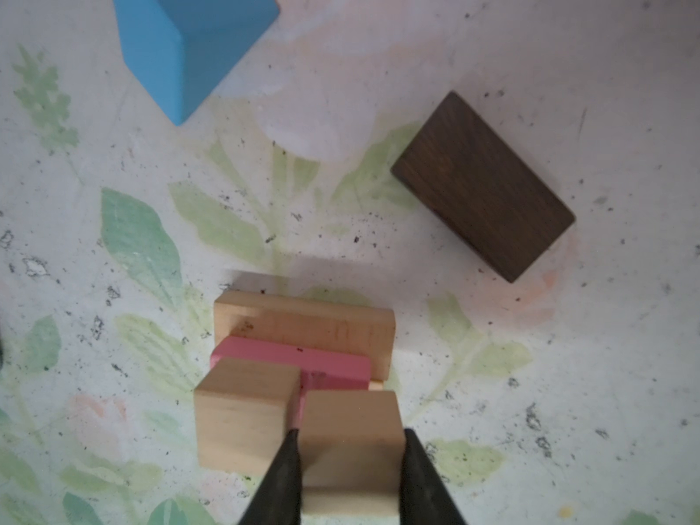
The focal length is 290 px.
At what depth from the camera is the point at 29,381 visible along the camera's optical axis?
6.08 inches

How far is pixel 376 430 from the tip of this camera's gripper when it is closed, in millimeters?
18

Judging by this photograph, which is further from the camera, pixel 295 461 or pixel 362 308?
pixel 362 308

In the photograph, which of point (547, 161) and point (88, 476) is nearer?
point (547, 161)

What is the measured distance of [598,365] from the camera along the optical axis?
0.421 feet

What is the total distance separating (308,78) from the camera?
0.111m

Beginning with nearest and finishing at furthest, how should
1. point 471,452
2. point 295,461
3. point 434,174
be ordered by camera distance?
point 295,461, point 434,174, point 471,452

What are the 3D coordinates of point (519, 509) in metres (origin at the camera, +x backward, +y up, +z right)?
(-0.150, -0.123, 0.090)

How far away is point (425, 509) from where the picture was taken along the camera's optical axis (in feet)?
0.200

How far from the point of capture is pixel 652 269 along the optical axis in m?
0.117

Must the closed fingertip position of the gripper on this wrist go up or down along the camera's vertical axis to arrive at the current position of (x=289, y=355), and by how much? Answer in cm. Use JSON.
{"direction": "up", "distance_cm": 2.1}

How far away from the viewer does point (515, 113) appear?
0.356 feet

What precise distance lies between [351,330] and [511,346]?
0.238ft

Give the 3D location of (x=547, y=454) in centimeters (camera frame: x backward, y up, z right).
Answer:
(-14.1, -8.9, 9.8)

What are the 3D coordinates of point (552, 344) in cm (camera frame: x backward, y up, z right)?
(-12.8, -3.4, 8.9)

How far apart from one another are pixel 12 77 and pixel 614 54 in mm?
220

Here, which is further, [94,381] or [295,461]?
[94,381]

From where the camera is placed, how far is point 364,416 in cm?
8.5

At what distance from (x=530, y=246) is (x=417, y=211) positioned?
4.2 centimetres

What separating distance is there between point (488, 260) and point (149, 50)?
13.0 centimetres

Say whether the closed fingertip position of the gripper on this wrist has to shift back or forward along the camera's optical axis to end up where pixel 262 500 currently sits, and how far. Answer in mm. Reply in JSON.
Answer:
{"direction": "back", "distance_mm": 29}

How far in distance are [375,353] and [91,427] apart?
0.167 meters

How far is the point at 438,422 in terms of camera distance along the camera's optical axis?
0.464 ft

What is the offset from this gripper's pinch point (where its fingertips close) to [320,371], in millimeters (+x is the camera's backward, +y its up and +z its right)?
(-16, 17, -10)

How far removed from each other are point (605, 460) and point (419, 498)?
0.139 metres

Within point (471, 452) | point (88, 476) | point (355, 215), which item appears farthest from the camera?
point (88, 476)

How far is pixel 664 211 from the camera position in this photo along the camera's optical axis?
0.368 ft
